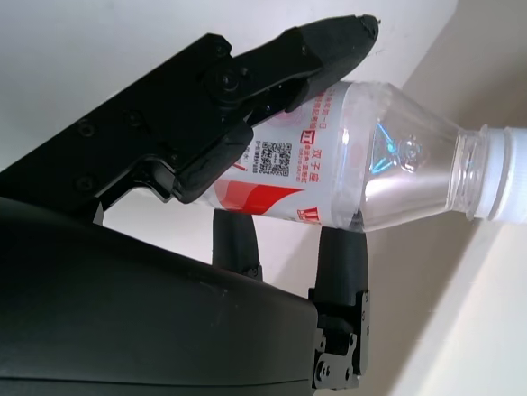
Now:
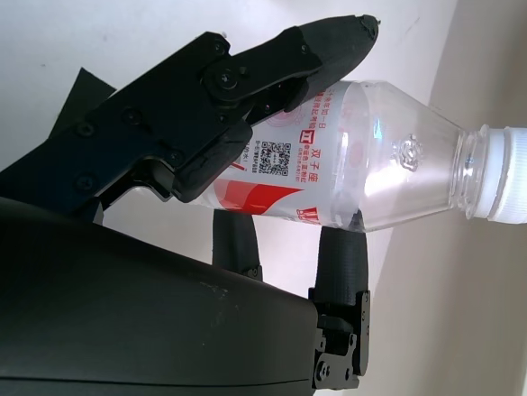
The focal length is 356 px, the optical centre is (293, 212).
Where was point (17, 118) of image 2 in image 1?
out of view
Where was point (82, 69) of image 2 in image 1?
out of view
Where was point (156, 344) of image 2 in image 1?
on the gripper
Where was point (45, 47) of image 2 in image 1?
out of view
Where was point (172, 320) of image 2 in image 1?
on the gripper
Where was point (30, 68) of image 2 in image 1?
out of view
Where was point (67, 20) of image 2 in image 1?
out of view
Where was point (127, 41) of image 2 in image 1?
out of view
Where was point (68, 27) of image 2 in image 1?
out of view
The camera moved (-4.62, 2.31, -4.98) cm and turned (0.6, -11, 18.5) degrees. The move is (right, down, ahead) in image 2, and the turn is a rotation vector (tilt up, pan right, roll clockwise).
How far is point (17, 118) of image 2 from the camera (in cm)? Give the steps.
Same point in image 1: out of view, so can't triangulate
Estimated depth ≈ 14.9 cm
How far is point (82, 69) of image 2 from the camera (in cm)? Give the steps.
Same point in image 1: out of view, so can't triangulate
Estimated depth ≈ 16.5 cm
